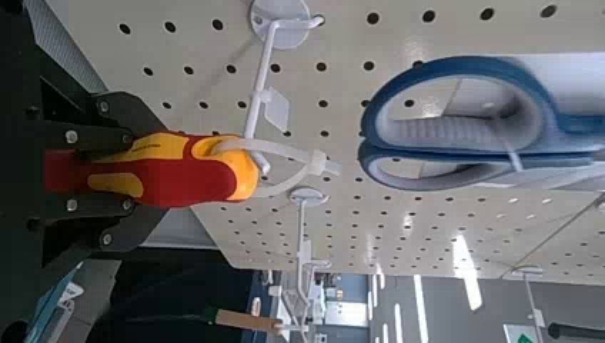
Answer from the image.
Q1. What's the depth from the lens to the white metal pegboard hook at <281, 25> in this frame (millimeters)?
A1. ~168mm.

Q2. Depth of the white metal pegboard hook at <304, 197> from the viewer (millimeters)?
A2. ~305mm.

